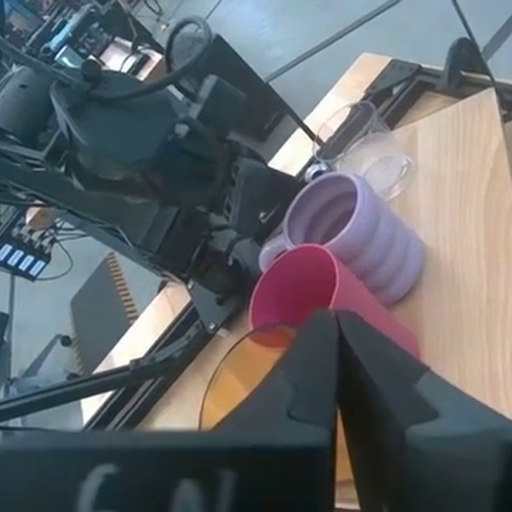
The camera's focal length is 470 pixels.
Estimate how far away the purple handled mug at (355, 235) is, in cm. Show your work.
Physical size: about 12.6 cm
Edge pixels: (285, 216), (424, 255)
Size in pixels = sqrt((424 - 285)^2 + (255 - 216)^2) = 144 px
Distance from the camera = focal length * physical size / size in pixels = 470 * 12.6 / 144 = 41.1 cm
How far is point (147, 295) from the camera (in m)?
2.51
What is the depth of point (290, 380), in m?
0.07
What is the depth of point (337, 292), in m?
0.29
